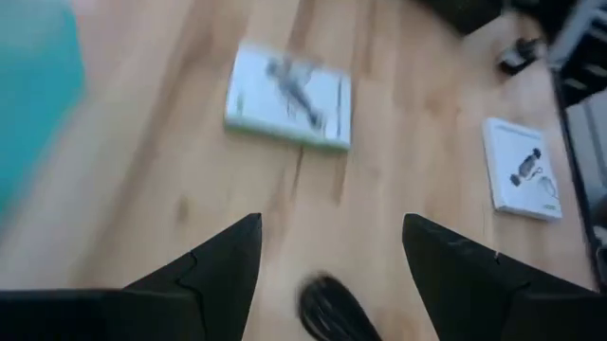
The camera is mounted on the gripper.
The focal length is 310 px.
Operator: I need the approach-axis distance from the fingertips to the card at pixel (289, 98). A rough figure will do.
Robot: It's 19 cm.
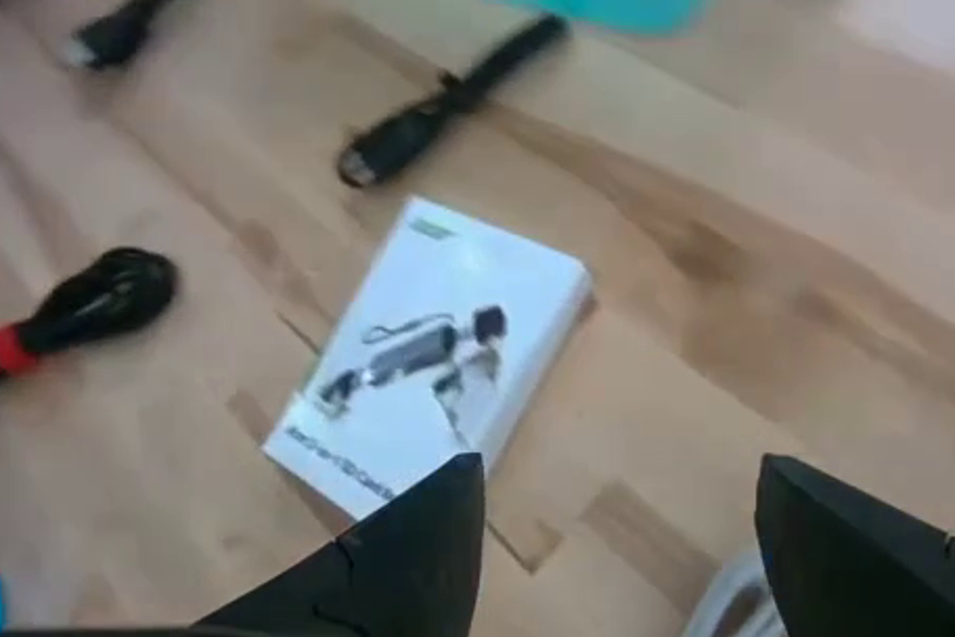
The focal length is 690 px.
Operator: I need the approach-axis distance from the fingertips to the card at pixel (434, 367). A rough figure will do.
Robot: It's 14 cm.
